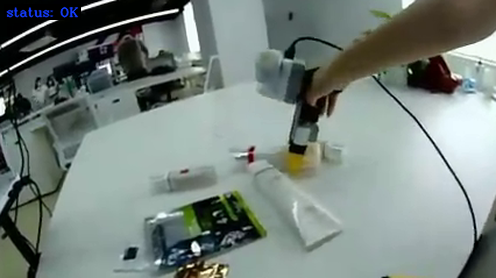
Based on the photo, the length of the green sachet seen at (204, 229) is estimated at 161 mm.
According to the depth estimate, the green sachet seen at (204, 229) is 338 mm from the camera.
